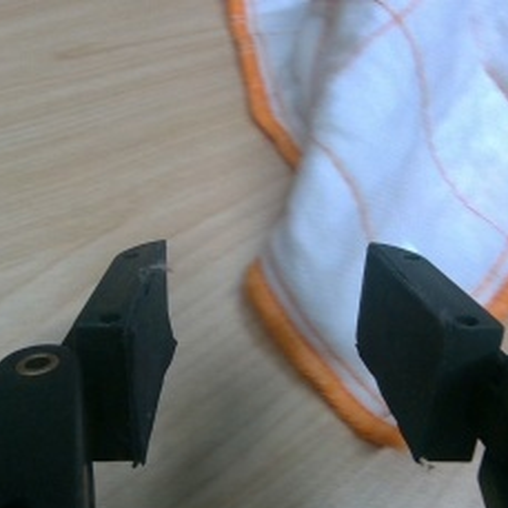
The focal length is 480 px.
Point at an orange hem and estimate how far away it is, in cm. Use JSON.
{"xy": [373, 429], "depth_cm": 13.0}
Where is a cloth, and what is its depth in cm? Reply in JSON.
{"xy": [475, 120], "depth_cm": 19.2}
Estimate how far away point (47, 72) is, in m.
0.198
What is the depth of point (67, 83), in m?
0.196
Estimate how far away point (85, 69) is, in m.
0.201
